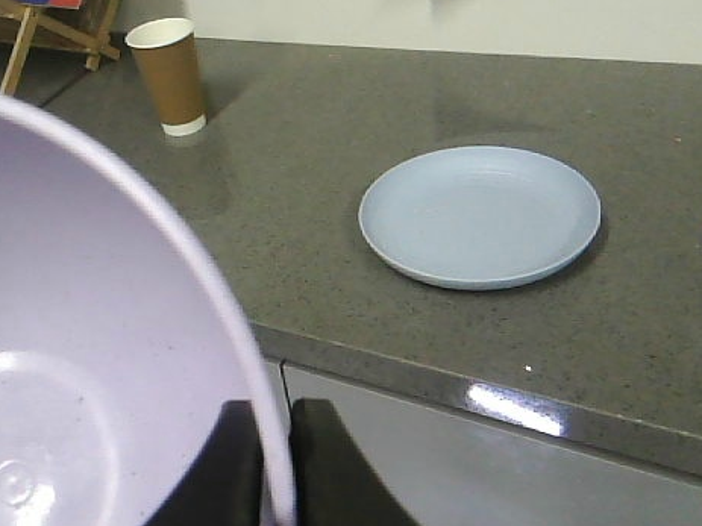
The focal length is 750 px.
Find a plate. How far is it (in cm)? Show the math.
Pixel: (473, 219)
Edges: (360, 217), (599, 217)
Size in the image = 599 − 360 = 239 px
Actual size ≈ 22.5 cm
Distance = focal length × actual size / size in the image = 750 × 22.5 / 239 = 70.6 cm
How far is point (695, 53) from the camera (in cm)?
95.3
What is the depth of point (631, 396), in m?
0.572
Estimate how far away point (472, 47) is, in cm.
108.8
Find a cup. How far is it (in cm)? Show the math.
Pixel: (164, 47)
Edges: (158, 20), (173, 135)
Size in the image = √((173 − 158)² + (135 − 20)²) = 116 px
Actual size ≈ 15.1 cm
Distance = focal length × actual size / size in the image = 750 × 15.1 / 116 = 97.6 cm
